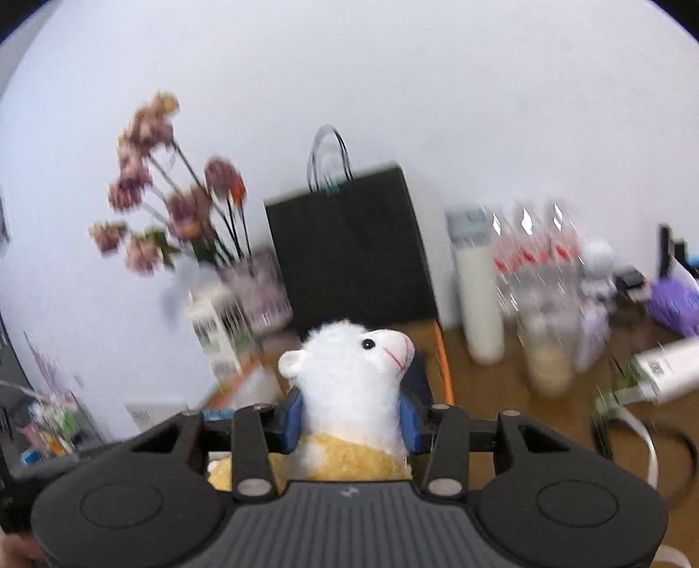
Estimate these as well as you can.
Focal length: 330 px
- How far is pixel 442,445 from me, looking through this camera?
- It's roughly 0.073 metres from the lens.
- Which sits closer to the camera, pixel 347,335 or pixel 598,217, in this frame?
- pixel 347,335
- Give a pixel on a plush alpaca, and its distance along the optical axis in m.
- 350,385, 0.123 metres
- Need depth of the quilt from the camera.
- I can't answer that: there isn't a quilt in the photo.
